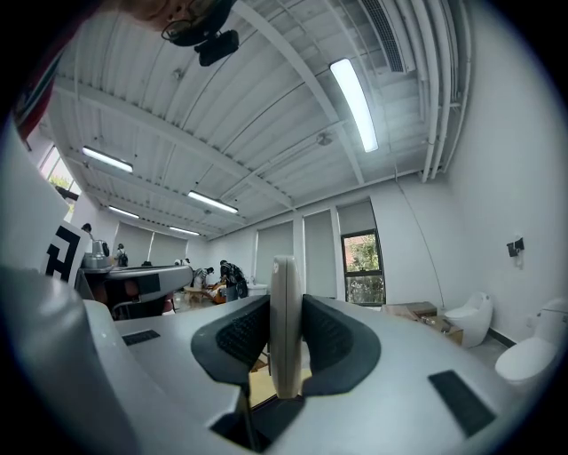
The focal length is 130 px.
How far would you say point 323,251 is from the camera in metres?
3.147

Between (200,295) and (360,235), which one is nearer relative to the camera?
(360,235)

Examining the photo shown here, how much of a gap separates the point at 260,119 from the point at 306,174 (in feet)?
4.659

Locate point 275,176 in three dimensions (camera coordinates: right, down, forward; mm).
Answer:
(-227, -1120, 2737)

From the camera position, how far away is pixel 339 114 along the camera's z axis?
4.640 ft

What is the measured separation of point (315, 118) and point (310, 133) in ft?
0.852

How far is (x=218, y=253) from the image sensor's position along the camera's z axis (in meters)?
5.903

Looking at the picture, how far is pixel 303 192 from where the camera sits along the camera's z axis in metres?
3.297

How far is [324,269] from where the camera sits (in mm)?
3038

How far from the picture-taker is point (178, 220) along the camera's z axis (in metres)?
4.655

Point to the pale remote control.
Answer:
[286, 331]

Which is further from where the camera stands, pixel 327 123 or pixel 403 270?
pixel 403 270

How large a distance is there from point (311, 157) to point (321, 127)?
61.8cm

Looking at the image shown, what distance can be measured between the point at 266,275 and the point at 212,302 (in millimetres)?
2293

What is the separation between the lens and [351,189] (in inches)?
106.60

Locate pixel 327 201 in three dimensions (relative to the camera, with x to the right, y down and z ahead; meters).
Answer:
(1.028, -0.701, 3.267)

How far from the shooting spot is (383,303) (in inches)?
83.52

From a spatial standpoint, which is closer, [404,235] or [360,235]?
[404,235]
